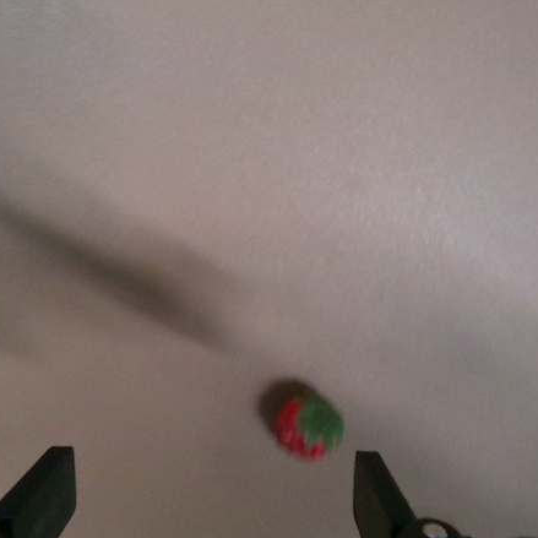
Tell me the along-axis distance from the gripper's tips to the loose strawberry at pixel (310, 424).
54 mm
Relative to my gripper, is the loose strawberry at pixel (310, 424) on the left or the right?
right
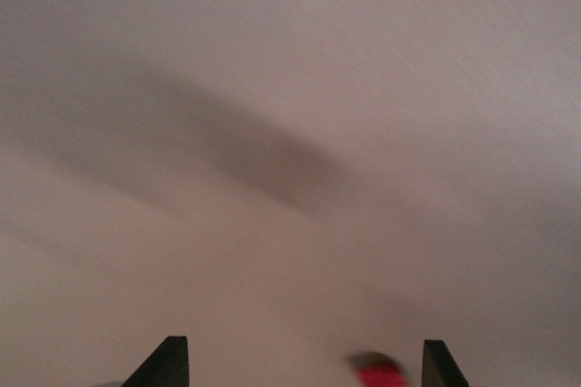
Tell me the along-axis distance from the gripper's tips to the red berry at pixel (380, 383).
130 mm
Relative to my gripper, is the red berry at pixel (380, 383) on the left or the right?
right
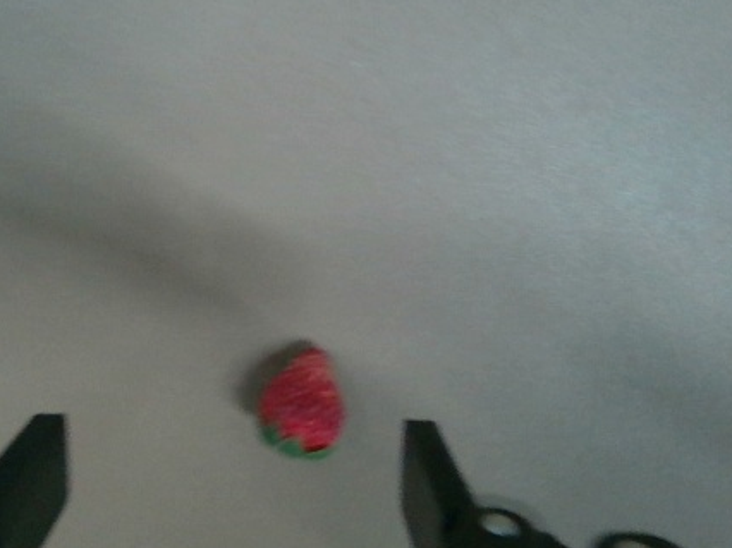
Tell me the along-axis distance from the gripper's tips to the strawberry at pixel (299, 402).
62 mm
Relative to my gripper, is the strawberry at pixel (299, 402) on the left or the right?
right
